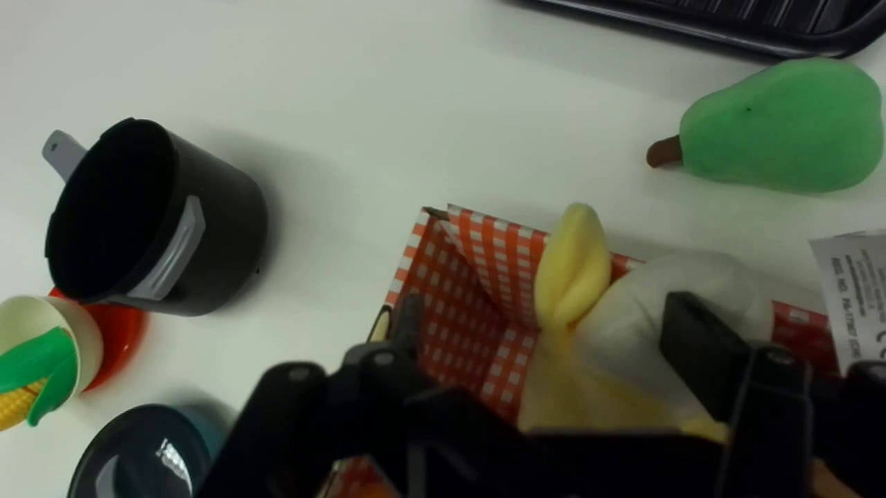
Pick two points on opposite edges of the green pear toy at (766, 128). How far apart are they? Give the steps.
Physical size: about 5.8 cm
Edge pixels: (761, 187), (772, 66)
Size in pixels = sqrt((772 - 761)^2 + (187 - 66)^2) = 121 px
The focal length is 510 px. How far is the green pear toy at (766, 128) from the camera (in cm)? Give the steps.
Distance = focal length * physical size / size in pixels = 510 * 5.8 / 121 = 24.4 cm
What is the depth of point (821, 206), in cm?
26.7
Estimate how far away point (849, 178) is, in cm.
23.4
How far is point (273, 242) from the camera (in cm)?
36.5
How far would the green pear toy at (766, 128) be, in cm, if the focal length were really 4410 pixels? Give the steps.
Distance = focal length * physical size / size in pixels = 4410 * 5.8 / 121 = 211.4 cm
